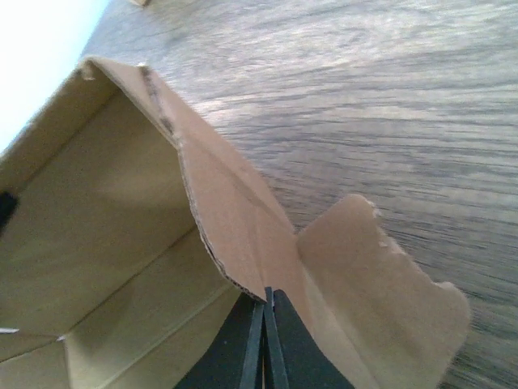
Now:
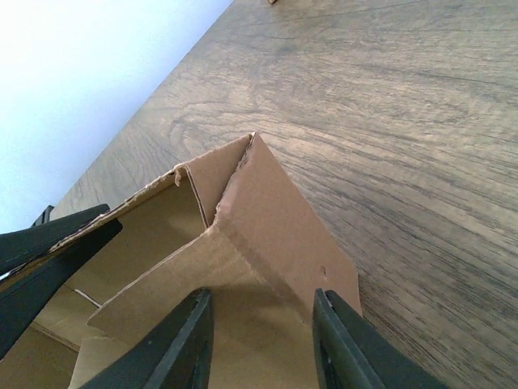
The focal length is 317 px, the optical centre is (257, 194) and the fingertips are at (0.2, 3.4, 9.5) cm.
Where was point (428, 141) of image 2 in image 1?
[341, 64]
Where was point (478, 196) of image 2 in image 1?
[404, 89]
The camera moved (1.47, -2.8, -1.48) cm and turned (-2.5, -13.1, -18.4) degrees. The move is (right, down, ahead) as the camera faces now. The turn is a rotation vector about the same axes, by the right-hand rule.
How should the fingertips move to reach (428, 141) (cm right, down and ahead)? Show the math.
Match in image 1: (341, 64)
Lens distortion: small
Corrected for the turn = (341, 64) rotated by (2.5, 13.1, 18.4) degrees = (472, 82)
Shift in y = 82 - 141 = -59 px
Pixels from centre = 82 - 194 = -112 px
Depth = (focal length * move down - pixels from centre * move ahead) / shift = (317 * (-2.8) - (-112) * (-1.48)) / (-59) = (-887.6 - 165.76) / (-59) = -1053.36 / (-59) = 17.9 cm
Right of the camera = (x - centre x) * depth / focal length = (428 - 257) * 17.9 / 317 = 9.7 cm
Down from the camera = (y - centre y) * depth / focal length = (141 - 194) * 17.9 / 317 = -3.0 cm
From the fingertips = (right, down, depth) - fingertips = (9.7, -3.0, 17.9) - (0.2, 3.4, 9.5) = (9.5, -6.4, 8.4) cm
Between the fingers? no
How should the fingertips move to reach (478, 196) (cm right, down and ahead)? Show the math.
Match in image 1: (404, 89)
Lens distortion: small
Corrected for the turn = (404, 89) rotated by (2.5, 13.1, 18.4) degrees = (541, 129)
Shift in y = 129 - 196 = -67 px
Pixels from centre = 129 - 194 = -65 px
Depth = (focal length * move down - pixels from centre * move ahead) / shift = (317 * (-2.8) - (-65) * (-1.48)) / (-67) = (-887.6 - 96.2) / (-67) = -983.8 / (-67) = 14.7 cm
Right of the camera ~ 10.4 cm
Down from the camera ~ 0.1 cm
From the fingertips = (right, down, depth) - fingertips = (10.4, 0.1, 14.7) - (0.2, 3.4, 9.5) = (10.2, -3.3, 5.2) cm
Between the fingers? no
